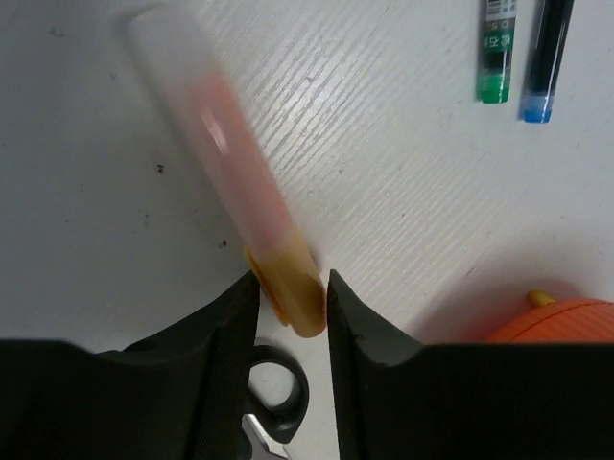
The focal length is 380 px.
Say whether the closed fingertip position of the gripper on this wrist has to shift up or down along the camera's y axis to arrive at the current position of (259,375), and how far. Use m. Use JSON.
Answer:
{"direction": "down", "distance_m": 0.045}

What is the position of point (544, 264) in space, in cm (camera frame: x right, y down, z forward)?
(12.5, 1.5, 19.6)

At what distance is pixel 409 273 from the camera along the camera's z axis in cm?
17.1

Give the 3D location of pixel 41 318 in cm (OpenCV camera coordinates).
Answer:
(-9.3, 2.9, 13.0)

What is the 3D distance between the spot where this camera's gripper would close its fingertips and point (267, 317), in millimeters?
22

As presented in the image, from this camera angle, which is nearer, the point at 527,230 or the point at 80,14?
the point at 80,14

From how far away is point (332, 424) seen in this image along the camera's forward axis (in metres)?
0.20

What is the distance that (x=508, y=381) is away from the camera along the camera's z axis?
3.2 cm

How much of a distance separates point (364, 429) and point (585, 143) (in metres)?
0.18

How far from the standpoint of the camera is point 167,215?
0.421 ft

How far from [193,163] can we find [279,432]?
0.438 ft

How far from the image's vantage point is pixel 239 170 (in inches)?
4.85

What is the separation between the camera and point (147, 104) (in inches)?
4.45

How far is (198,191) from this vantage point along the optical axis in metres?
0.13

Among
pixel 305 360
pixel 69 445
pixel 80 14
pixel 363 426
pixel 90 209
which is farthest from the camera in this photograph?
pixel 305 360

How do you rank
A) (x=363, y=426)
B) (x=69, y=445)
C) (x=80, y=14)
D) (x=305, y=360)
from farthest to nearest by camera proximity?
(x=305, y=360), (x=80, y=14), (x=363, y=426), (x=69, y=445)

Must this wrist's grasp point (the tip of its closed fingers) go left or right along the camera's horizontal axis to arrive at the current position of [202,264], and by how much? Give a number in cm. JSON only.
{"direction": "left", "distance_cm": 3.2}

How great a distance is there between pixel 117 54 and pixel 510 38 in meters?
0.13

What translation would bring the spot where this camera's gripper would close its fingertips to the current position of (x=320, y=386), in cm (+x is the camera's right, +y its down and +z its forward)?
(1.3, 5.7, 3.3)

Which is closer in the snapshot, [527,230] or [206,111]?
[206,111]

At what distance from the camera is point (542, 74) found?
14.5cm

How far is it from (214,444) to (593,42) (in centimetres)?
19.5

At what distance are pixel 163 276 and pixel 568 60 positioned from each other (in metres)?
0.18

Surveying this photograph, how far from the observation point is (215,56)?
11.3 centimetres

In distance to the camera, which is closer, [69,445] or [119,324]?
[69,445]

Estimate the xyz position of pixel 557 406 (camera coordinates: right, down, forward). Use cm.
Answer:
(2.1, 1.4, 3.0)

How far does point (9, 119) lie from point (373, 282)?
140mm
